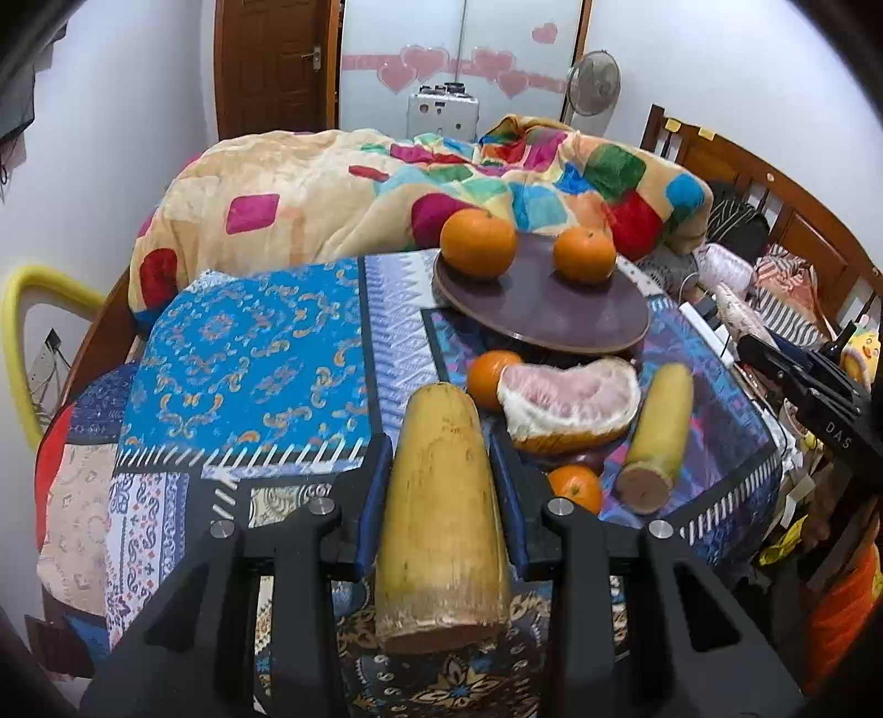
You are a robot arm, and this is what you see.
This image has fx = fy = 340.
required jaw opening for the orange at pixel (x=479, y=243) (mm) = 64
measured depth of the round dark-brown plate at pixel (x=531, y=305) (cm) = 27.9
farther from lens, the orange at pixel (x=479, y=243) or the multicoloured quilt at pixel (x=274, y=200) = multicoloured quilt
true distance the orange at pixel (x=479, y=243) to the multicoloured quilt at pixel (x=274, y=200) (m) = 0.404
